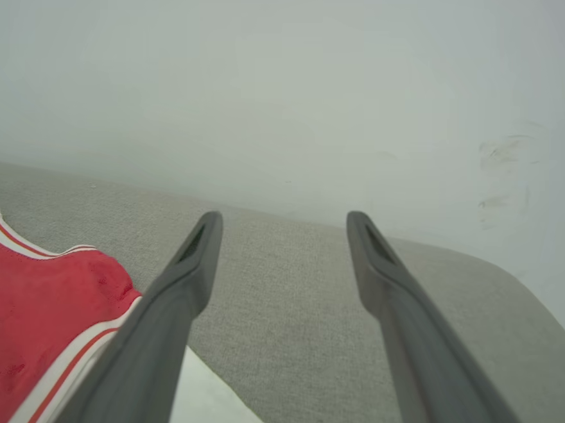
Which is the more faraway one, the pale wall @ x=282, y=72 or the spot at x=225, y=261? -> The pale wall @ x=282, y=72
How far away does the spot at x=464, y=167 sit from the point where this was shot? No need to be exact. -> 534 mm
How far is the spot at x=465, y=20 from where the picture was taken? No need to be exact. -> 440 mm
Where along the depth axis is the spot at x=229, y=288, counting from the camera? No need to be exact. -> 285 mm
